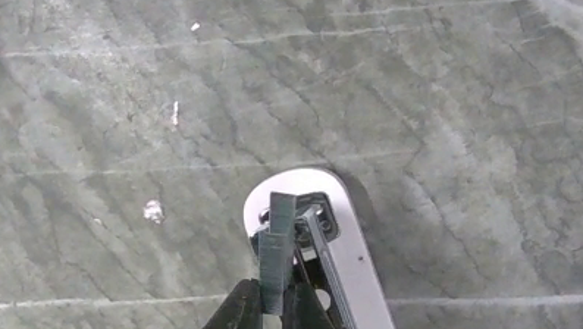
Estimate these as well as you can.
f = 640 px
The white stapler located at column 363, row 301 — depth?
Approximately 6.8 inches

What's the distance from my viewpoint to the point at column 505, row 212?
Approximately 6.7 inches

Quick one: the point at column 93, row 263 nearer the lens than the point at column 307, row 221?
No

